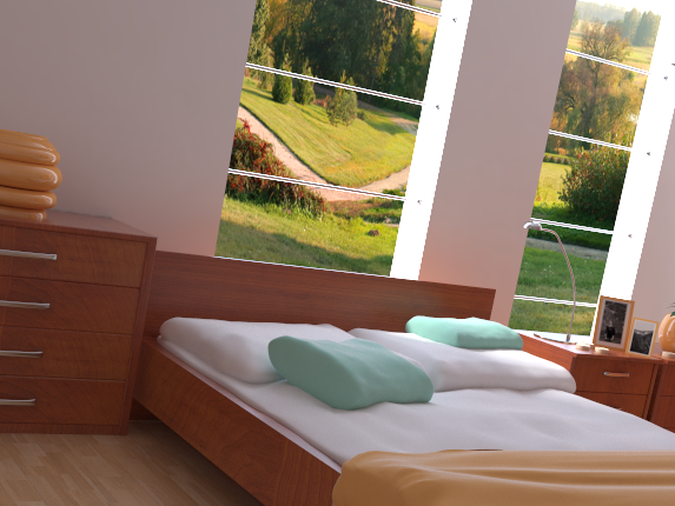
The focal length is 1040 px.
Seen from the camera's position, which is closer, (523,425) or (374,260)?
(523,425)

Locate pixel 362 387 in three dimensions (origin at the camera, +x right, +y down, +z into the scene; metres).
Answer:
(0.06, 0.35, 2.68)

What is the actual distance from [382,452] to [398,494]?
24 cm

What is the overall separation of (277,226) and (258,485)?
3673 mm

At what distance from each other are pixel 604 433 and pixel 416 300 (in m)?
0.98

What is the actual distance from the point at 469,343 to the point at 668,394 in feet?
3.11

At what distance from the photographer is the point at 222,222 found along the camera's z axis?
19.6 feet

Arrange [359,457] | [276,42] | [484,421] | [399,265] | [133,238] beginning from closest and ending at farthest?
[359,457], [484,421], [133,238], [399,265], [276,42]

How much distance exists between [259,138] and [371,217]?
85 cm

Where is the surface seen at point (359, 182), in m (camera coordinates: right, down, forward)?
(0.13, -0.42, 6.28)

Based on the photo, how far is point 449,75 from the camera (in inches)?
162

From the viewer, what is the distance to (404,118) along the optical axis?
248 inches

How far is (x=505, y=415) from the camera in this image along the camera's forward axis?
292 cm

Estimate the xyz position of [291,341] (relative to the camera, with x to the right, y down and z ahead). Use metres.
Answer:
(-0.12, 0.24, 2.80)

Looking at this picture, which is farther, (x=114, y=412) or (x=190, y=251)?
(x=190, y=251)

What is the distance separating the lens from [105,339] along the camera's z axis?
121 inches

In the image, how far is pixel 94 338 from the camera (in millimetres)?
3058

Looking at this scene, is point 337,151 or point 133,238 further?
point 337,151

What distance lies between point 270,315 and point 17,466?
1093 mm

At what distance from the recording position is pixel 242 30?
11.7 ft

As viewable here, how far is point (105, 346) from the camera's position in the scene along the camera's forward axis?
3081 millimetres

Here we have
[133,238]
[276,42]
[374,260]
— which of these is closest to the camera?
[133,238]

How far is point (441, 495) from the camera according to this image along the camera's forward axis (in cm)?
204
